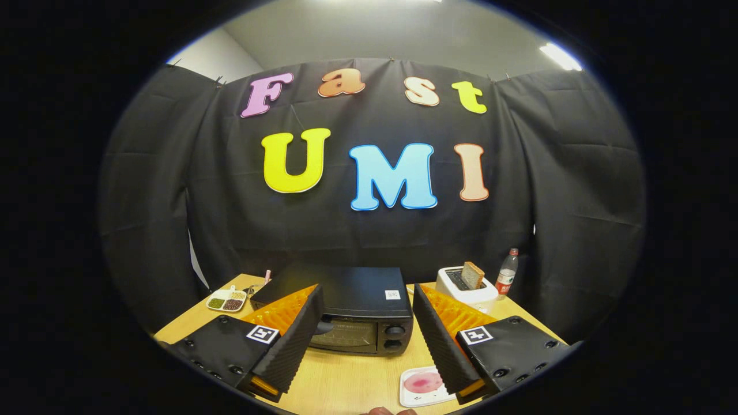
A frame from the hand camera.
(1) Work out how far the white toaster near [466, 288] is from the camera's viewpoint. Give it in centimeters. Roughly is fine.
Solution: ~37 centimeters
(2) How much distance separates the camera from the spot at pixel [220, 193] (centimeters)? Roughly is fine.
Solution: ~61 centimeters
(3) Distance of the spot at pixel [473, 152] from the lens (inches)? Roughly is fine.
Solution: ~28 inches
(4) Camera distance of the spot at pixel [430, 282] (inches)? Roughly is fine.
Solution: ~28 inches
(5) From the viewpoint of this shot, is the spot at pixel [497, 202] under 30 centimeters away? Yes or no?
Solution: no
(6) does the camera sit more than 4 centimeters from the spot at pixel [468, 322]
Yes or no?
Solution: yes
